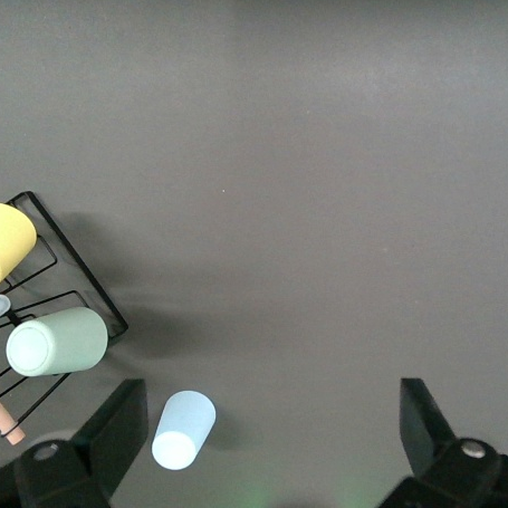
**Question:** Suppose the frame gets spun around a half turn. Would the blue cup at x=184, y=430 then be to the right or left of the green cup at x=57, y=342? Answer in JSON.
**Answer:** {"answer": "left"}

**Question:** If the robot grabbed the blue cup at x=184, y=430 when it meant to grab the green cup at x=57, y=342, did it err to the left or right? Answer in JSON.
**Answer:** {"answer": "right"}

